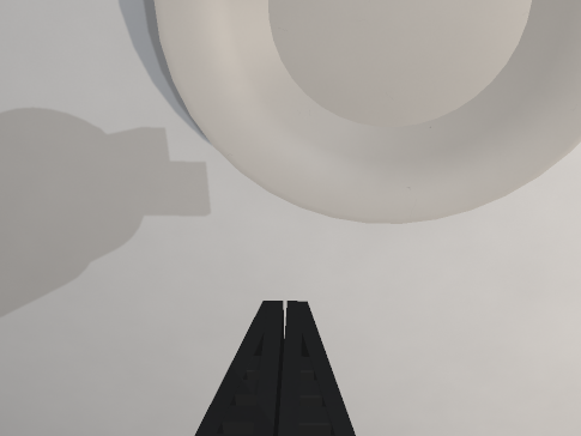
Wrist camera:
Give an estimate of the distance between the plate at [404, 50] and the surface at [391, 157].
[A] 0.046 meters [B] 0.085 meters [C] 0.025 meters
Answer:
[A] 0.046 meters
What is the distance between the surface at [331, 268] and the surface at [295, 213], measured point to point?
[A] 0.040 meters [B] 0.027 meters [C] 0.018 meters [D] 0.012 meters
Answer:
[A] 0.040 meters
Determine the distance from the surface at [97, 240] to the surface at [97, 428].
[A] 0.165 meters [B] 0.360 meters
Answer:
[A] 0.165 meters
